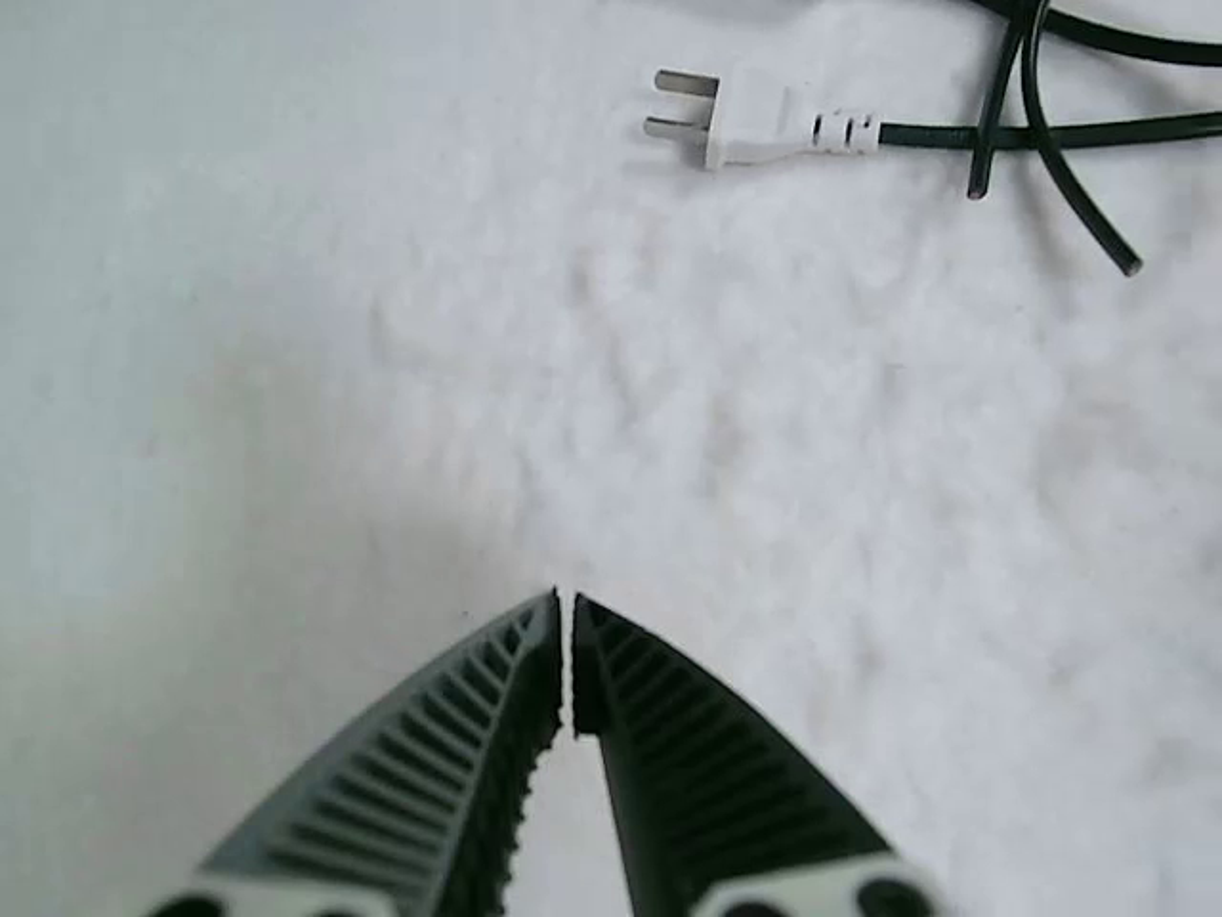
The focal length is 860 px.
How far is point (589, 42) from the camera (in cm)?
21.8
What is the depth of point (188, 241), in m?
0.225
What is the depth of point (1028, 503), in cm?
16.9
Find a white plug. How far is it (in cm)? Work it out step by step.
Pixel: (757, 119)
Endpoints: (646, 122), (850, 112)
Span in the image = √((850 − 646)² + (122 − 112)²) = 204 px
True span ≈ 4.6 cm
Distance = focal length × true span ÷ span in the image = 860 × 4.6 ÷ 204 = 19.4 cm
